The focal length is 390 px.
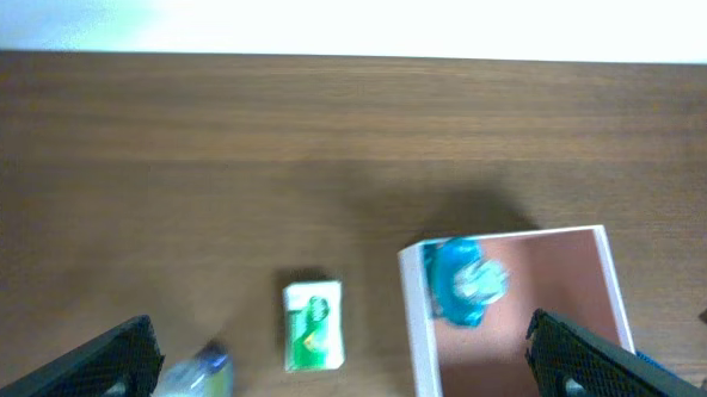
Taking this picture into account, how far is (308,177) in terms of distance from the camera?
48.0 cm

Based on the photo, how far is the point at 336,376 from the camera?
43.0 cm

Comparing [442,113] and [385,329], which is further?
[442,113]

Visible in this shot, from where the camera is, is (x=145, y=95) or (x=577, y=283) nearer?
(x=577, y=283)

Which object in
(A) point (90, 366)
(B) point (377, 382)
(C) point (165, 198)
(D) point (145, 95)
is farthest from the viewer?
(D) point (145, 95)

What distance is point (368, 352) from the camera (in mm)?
438

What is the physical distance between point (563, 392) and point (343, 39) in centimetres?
49.2

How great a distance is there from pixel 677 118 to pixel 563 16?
0.784ft

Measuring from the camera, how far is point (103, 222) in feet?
1.477

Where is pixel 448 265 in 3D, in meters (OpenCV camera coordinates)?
(0.086, 0.060, 0.352)

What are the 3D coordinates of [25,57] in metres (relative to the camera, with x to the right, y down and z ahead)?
(-0.427, -0.184, 0.494)

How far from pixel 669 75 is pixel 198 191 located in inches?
26.29

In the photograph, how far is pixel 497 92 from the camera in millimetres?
530

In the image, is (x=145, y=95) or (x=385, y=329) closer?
(x=385, y=329)

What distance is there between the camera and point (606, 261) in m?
0.392

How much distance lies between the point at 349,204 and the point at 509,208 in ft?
0.664

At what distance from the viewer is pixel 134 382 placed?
0.084 meters

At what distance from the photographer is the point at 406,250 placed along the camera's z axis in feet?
1.436

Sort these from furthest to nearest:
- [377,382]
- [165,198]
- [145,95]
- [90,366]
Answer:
[145,95]
[165,198]
[377,382]
[90,366]

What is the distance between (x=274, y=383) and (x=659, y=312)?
0.469 meters

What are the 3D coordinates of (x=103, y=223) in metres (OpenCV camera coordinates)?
(-0.295, 0.029, 0.450)

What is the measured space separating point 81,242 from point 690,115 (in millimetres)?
812

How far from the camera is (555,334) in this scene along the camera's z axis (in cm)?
8.5
